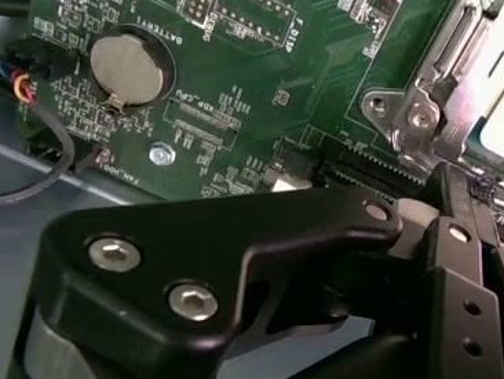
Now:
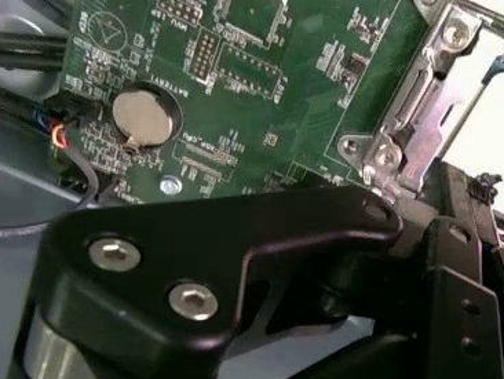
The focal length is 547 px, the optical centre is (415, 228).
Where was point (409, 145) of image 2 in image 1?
[450, 102]
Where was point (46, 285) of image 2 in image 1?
on the gripper
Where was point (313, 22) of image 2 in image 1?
out of view
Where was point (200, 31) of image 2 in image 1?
out of view
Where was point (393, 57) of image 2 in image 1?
out of view
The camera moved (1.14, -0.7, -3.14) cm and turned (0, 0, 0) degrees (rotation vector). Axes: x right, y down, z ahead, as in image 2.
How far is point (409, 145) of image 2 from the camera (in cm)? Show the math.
In image 1: (450, 102)
Lens distortion: small
Without the rotation = (450, 102) rotated by (0, 0, 0) degrees = (450, 102)
Shift in y = 102 − 145 = -43 px
Pixels from centre = 102 − 228 = -126 px
Depth = (focal length × move down − pixels from centre × move ahead) ÷ shift = (547 × (-0.7) − (-126) × (-3.14)) ÷ (-43) = (-382.9 − 395.64) ÷ (-43) = -778.54 ÷ (-43) = 18.1 cm
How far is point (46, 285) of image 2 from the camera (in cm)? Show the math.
In image 1: it moves with the camera, so can't triangulate
Depth ≈ 6.7 cm
